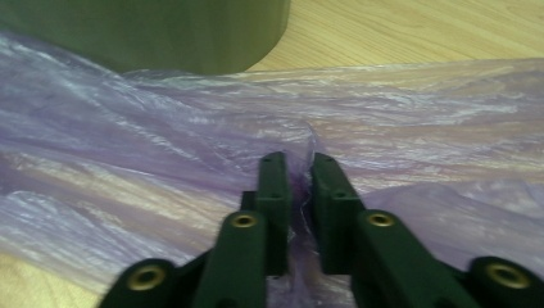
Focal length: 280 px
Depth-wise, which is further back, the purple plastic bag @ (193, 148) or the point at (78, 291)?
The purple plastic bag @ (193, 148)
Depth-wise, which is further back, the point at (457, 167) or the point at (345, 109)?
The point at (345, 109)
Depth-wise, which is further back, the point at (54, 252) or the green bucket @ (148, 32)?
The green bucket @ (148, 32)
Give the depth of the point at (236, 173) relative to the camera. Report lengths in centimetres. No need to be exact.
10 cm
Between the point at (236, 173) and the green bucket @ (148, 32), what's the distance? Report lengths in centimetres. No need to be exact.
7 cm
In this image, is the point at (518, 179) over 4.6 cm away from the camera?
Yes
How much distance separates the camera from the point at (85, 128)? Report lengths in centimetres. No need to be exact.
11 cm
